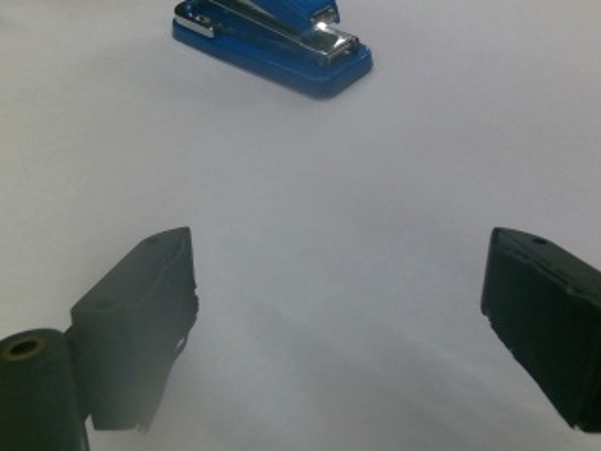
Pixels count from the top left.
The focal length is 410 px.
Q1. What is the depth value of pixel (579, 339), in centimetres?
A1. 6.8 cm

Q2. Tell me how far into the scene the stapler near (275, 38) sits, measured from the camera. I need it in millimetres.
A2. 228 mm

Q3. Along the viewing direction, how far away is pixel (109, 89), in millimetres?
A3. 233 mm

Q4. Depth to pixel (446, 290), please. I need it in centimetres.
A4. 14.2 cm

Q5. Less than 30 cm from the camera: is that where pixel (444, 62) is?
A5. Yep

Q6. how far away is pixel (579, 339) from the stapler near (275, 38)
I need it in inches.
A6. 8.3 in

